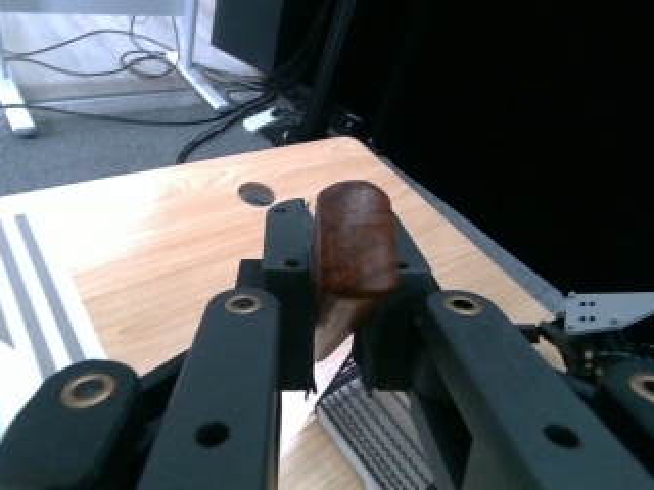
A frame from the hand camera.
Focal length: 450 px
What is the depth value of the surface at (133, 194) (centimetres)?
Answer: 51.8
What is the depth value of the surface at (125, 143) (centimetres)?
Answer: 161.8
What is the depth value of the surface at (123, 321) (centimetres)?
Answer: 39.8
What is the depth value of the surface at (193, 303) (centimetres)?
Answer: 43.6
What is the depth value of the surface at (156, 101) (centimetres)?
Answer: 187.9
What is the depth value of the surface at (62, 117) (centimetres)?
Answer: 161.4
